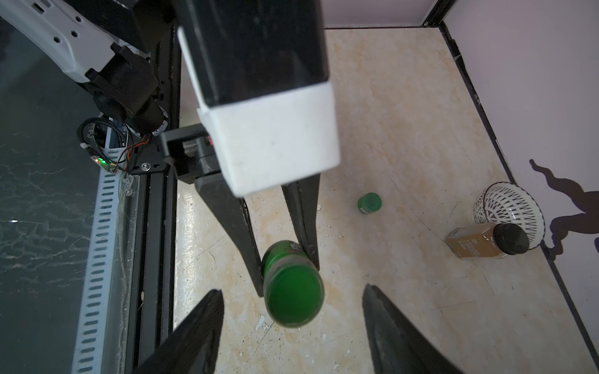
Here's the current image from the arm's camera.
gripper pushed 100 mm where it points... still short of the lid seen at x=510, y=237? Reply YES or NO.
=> YES
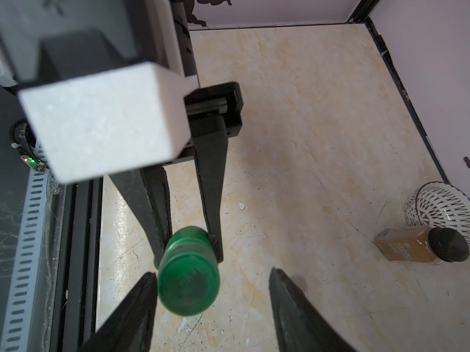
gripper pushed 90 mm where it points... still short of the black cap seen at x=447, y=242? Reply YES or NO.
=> YES
